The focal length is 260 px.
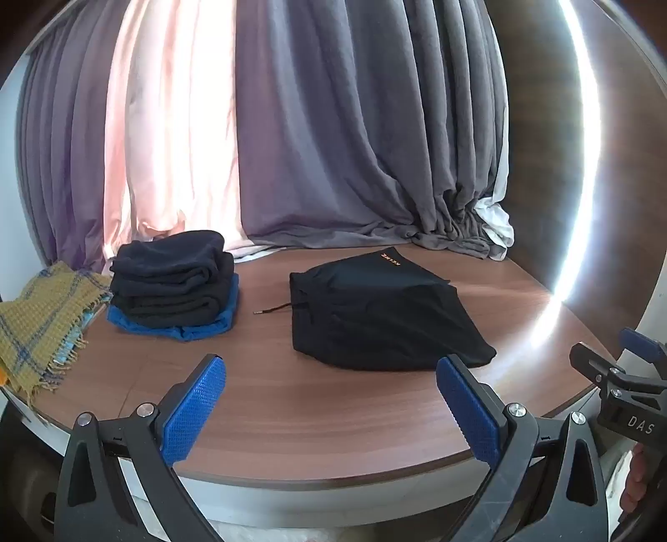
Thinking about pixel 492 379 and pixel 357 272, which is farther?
pixel 357 272

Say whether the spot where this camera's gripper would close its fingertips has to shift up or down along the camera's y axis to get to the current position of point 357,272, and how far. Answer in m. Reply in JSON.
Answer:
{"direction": "up", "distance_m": 0.060}

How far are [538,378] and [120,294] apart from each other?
0.79 metres

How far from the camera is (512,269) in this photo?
0.60 metres

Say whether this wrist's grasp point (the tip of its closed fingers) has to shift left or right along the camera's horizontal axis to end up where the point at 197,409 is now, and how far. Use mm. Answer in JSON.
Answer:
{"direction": "left", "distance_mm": 49}

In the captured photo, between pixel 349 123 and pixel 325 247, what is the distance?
0.36m

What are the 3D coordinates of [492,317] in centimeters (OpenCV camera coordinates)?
(32.7, 6.9, 43.9)

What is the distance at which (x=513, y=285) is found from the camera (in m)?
0.54

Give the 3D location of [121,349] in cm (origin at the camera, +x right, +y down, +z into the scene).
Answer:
(-43.8, 13.7, 38.7)

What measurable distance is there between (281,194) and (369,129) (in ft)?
0.96

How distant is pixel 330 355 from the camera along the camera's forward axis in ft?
1.22

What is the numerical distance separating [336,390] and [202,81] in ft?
2.46

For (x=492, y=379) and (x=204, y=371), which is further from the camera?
(x=492, y=379)

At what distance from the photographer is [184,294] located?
0.40 m

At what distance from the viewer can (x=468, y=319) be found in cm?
41.8

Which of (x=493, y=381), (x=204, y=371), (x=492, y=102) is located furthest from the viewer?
(x=492, y=102)

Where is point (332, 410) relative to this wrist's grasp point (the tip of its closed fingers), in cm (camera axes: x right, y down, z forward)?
(0.2, 12.9, 17.2)

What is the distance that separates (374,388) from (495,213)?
0.64 meters

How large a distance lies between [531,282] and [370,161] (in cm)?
54.7

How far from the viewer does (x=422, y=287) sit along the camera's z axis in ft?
1.62

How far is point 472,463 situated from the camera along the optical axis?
23.1cm

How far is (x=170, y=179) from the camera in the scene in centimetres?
54.0

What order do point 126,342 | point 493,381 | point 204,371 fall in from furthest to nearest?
point 126,342, point 493,381, point 204,371

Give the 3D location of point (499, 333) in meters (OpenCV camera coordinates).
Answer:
(0.317, 0.093, 0.399)

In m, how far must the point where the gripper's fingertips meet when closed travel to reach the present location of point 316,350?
0.26

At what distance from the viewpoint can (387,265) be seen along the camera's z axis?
632mm

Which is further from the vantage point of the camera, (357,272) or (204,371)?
(357,272)
